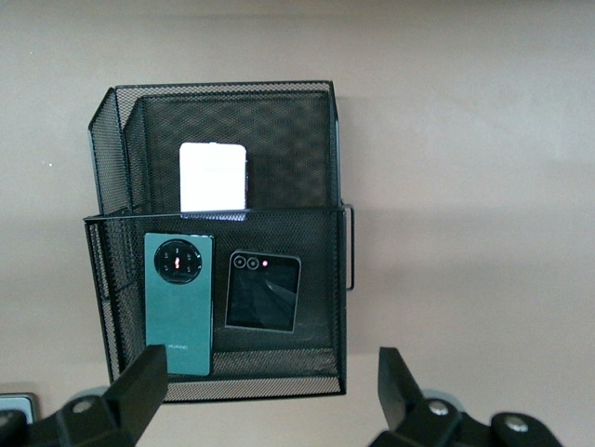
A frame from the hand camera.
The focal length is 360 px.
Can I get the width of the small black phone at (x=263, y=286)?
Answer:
I'd estimate 2.8 inches.
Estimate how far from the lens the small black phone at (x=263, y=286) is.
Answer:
Somewhere near 14.3 inches.
